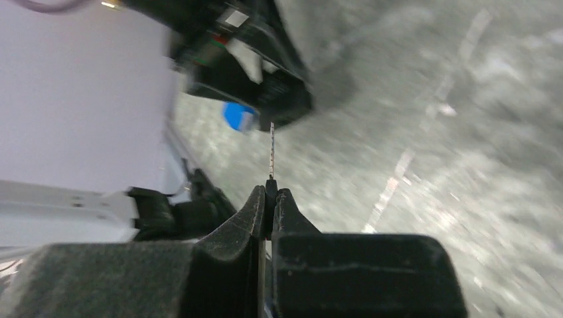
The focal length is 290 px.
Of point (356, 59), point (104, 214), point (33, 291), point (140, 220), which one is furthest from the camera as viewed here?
point (140, 220)

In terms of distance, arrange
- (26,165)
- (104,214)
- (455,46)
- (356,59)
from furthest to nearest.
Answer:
(26,165) → (104,214) → (356,59) → (455,46)

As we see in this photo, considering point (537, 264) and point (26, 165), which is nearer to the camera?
point (537, 264)

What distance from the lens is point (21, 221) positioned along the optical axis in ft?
0.907

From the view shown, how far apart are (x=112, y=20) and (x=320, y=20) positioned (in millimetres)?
414

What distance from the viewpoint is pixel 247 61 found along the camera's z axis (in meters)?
0.377

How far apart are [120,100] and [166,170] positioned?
0.597 feet

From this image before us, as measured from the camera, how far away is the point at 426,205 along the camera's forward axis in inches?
8.49

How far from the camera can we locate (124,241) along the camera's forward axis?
1.182 feet

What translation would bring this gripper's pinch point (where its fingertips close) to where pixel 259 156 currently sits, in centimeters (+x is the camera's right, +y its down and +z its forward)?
(-3.1, -2.0, 23.4)

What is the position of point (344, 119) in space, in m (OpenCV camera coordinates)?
(0.054, -0.036, 0.269)

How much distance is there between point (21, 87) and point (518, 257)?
2.258ft

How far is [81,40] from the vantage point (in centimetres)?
49.3

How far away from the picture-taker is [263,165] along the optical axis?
377 millimetres

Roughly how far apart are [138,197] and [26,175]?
34.4cm

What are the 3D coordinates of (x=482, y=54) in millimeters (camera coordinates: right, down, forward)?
(125, -66, 182)

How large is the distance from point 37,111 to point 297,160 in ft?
1.649

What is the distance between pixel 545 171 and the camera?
16.2 cm

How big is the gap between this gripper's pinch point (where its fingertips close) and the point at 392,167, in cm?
12.7

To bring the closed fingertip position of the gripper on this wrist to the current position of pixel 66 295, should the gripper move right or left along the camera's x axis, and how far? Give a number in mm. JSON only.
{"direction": "left", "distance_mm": 17}

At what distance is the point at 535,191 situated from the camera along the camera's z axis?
0.166 m

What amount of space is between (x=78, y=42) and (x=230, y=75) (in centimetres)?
40.5

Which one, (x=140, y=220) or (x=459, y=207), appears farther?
(x=140, y=220)

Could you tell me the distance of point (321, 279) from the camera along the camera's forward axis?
0.100 feet

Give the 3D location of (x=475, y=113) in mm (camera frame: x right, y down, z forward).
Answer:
(123, -29, 187)

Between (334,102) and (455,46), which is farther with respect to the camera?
(334,102)

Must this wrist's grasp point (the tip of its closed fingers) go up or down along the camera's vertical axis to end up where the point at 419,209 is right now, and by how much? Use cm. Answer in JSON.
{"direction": "down", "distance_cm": 2.1}
